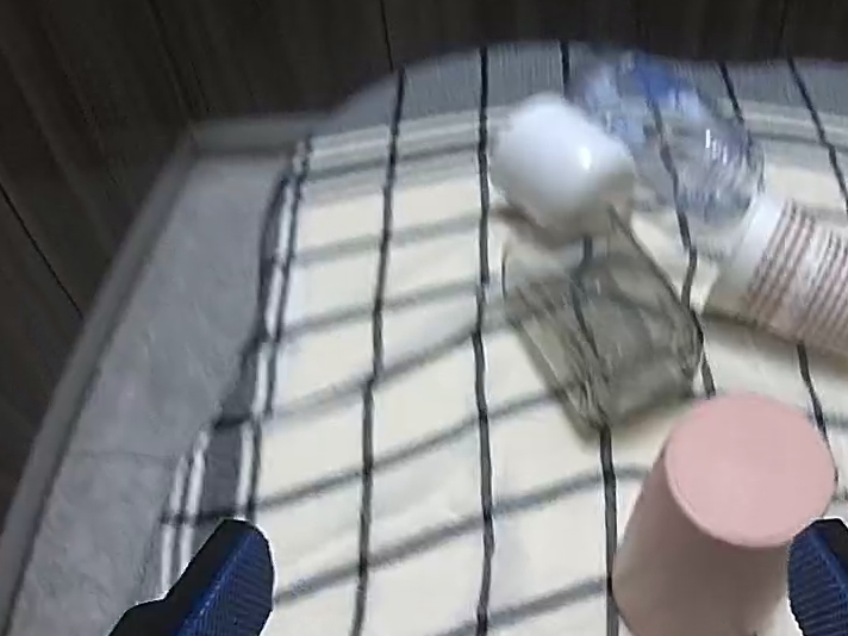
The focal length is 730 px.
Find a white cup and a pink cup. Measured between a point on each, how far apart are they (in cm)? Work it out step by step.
White cup: at (561, 170), depth ≈ 39.4 cm
Pink cup: at (740, 478), depth ≈ 22.3 cm
Difference across the image ≈ 14.4 cm
Depth difference = 39.4 - 22.3 = 17.1 cm
Straight-line distance = √(difference across the image² + depth difference²) = √(14.4² + 17.1²) = 22.4 cm
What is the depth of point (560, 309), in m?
0.388
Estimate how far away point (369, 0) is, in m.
0.997
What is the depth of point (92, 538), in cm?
82.0
